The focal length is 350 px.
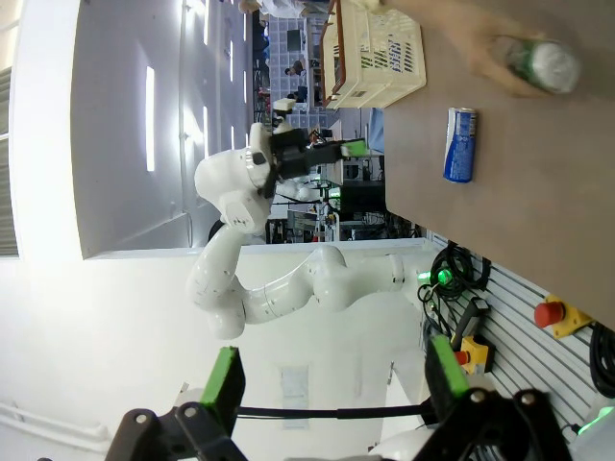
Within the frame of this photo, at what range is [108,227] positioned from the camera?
2.222m

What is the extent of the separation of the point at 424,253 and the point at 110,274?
5.838ft

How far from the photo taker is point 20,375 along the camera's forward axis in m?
2.054

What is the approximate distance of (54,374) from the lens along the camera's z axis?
6.747 ft

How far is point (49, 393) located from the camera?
2.102 metres

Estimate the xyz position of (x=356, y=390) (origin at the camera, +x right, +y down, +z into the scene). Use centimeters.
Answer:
(39.8, 103.2, 223.8)

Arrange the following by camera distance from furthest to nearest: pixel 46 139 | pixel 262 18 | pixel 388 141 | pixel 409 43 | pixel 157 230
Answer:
1. pixel 262 18
2. pixel 157 230
3. pixel 46 139
4. pixel 388 141
5. pixel 409 43

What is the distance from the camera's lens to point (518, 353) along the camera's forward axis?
24.17 inches

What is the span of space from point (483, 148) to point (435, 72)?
0.263 m

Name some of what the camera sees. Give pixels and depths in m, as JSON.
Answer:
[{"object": "basket", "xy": [377, 60], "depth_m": 0.731}, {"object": "blue can", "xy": [461, 144], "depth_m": 0.543}]

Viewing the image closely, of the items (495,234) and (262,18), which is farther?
(262,18)

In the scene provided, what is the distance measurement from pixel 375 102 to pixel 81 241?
186.4 cm

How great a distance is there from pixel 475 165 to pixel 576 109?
29.7 cm

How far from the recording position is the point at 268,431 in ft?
7.481

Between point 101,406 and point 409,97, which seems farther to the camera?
point 101,406

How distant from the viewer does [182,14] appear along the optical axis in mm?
3459

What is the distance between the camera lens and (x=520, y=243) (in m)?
0.483

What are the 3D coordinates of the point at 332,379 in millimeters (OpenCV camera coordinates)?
(219, 929, 2202)
